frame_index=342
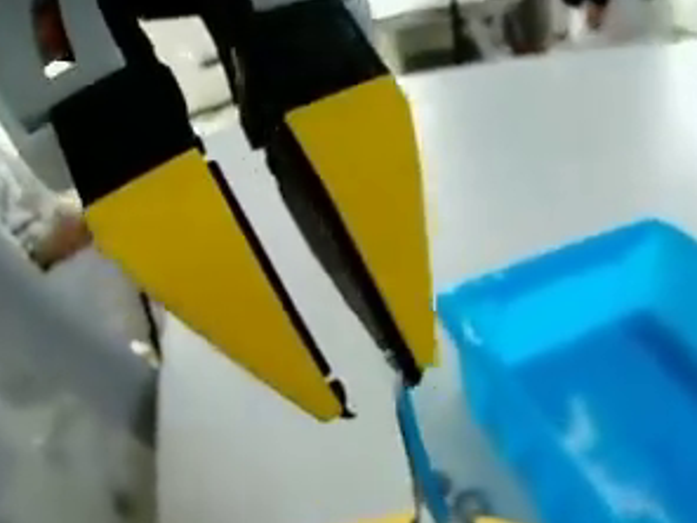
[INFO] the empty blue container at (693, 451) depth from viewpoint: 15.8 cm.
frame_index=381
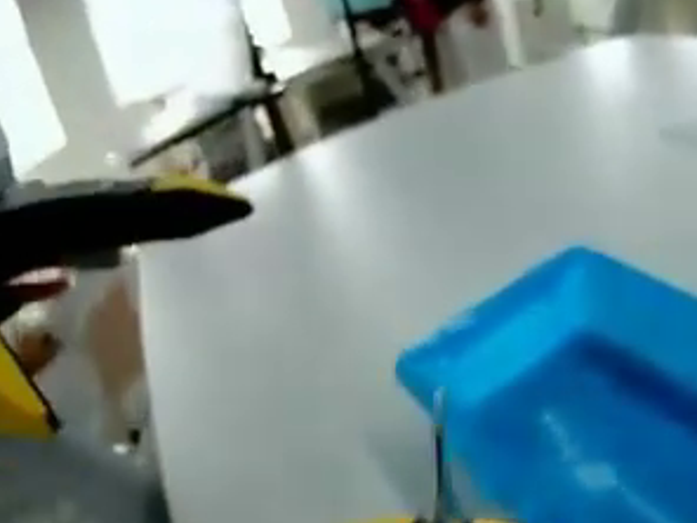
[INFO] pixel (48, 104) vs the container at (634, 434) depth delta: 325.0 cm.
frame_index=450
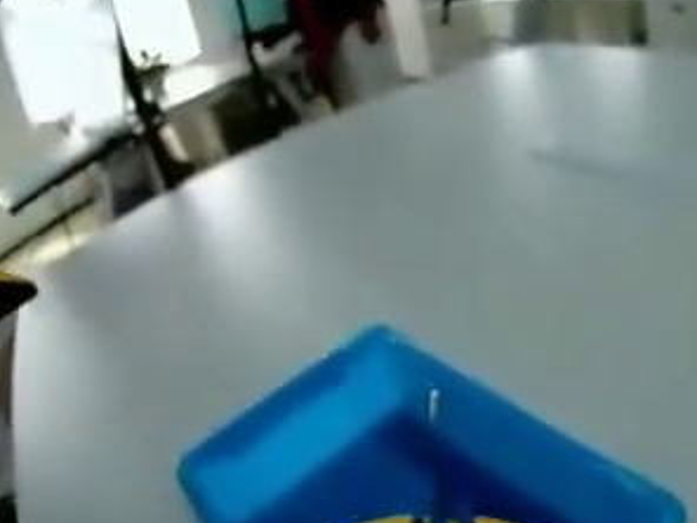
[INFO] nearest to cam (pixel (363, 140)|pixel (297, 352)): Pixel (297, 352).
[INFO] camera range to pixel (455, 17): 316.8 cm.
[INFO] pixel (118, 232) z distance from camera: 68.4 cm.
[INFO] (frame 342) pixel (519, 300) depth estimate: 20.4 cm.
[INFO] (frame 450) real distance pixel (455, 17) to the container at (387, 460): 351.3 cm.
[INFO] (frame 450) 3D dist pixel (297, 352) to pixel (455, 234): 16.6 cm.
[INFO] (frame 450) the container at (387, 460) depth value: 23.9 cm.
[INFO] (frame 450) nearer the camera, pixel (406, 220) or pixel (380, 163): Pixel (406, 220).
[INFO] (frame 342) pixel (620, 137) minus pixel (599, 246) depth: 22.1 cm.
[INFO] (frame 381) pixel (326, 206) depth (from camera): 57.4 cm.
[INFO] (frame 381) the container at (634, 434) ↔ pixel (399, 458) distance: 12.1 cm.
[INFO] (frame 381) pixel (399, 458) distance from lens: 24.9 cm.
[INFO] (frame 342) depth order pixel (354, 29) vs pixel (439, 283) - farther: Pixel (439, 283).
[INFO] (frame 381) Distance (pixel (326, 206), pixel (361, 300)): 21.2 cm.
